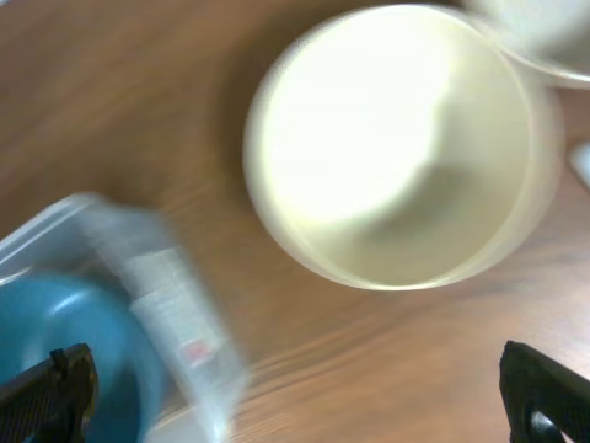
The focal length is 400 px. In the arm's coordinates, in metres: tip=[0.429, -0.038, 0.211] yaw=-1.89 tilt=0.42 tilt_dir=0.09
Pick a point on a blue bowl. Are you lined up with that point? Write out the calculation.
Blue bowl: at (49, 311)
Where the gripper would land: (334, 264)
Gap right in the image ≈ -0.242 m
Gap up in the image ≈ -0.055 m
Image right, in the arm's axes = (cos(yaw), sin(yaw)) = (cos(-1.89), sin(-1.89)) = (-0.314, -0.949)
Image up, in the arm's axes = (-sin(yaw), cos(yaw)) = (0.949, -0.314)
Move = gap right × image right + gap up × image up = -0.242 × (-0.314, -0.949) + (-0.055) × (0.949, -0.314) = (0.024, 0.247) m
New position = tip + move = (0.429, -0.038) + (0.024, 0.247) = (0.453, 0.209) m
Distance to move = √(0.024² + 0.247²) = 0.248 m
Lined up (within 0.02 m)? 0.248 ≥ 0.02, so no
